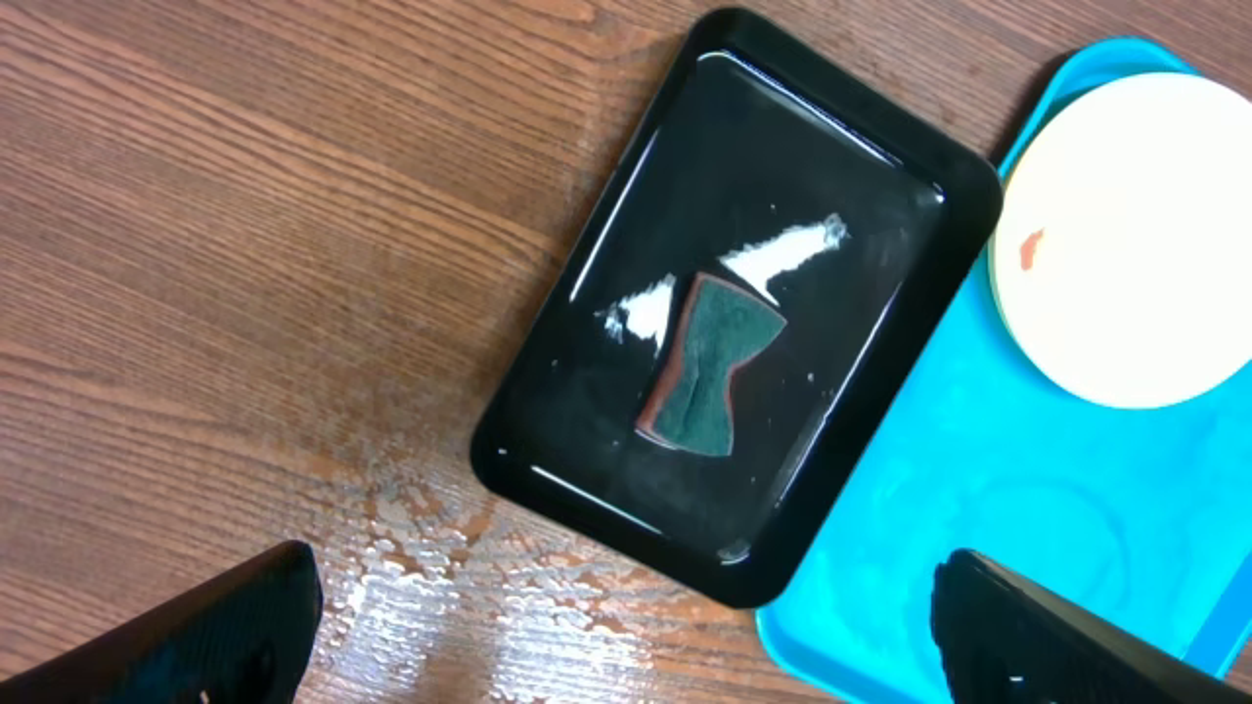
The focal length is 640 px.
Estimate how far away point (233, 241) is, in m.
0.335
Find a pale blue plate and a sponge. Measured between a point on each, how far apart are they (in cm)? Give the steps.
Pale blue plate: pixel (1098, 495), depth ≈ 39.5 cm
Sponge: pixel (728, 323), depth ≈ 36.1 cm
Difference in the image plane ≈ 26.1 cm
Depth difference = 39.5 - 36.1 = 3.4 cm
Total distance = sqrt(difference in the image plane^2 + depth difference^2) = sqrt(26.1^2 + 3.4^2) = 26.3 cm
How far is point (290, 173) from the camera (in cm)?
33.3
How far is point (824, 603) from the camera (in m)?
0.387
